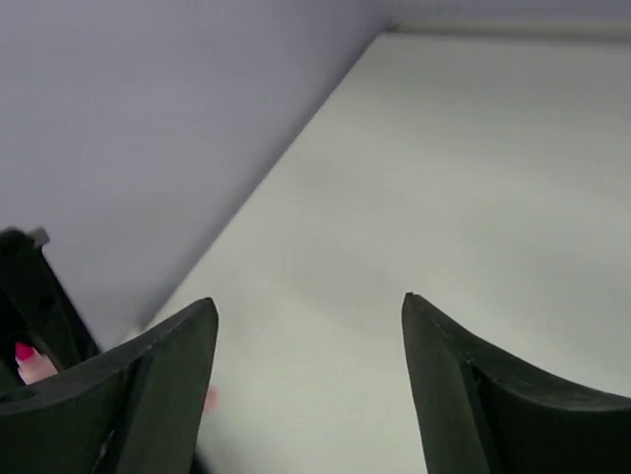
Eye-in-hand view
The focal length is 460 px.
distance camera the surface at [4, 188]
About 24.8 in from the camera.
distance camera the surface at [616, 161]
About 18.1 in from the camera.
distance camera the surface at [484, 91]
About 24.6 in from the camera.
distance camera the surface at [479, 270]
About 19.2 in from the camera.
distance camera the surface at [609, 221]
About 17.0 in from the camera.
distance camera the surface at [521, 86]
About 23.2 in from the camera.
How far from the surface at [609, 221] is the surface at [465, 374]?
Approximately 17.0 in.
